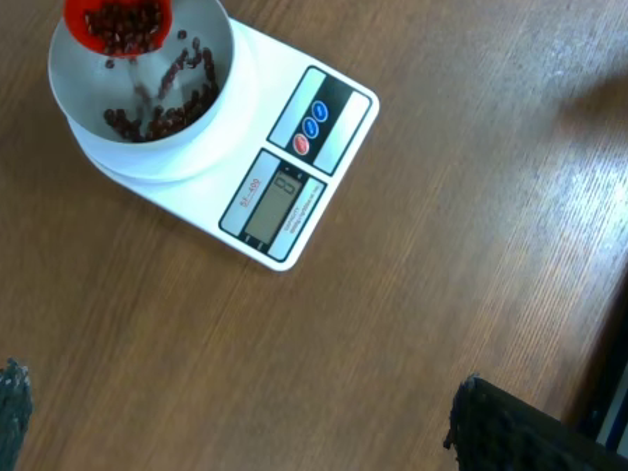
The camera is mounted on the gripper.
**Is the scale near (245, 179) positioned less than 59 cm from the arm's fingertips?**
Yep.

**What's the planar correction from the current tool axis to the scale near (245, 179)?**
Left 0.2 cm, then down 3.6 cm.

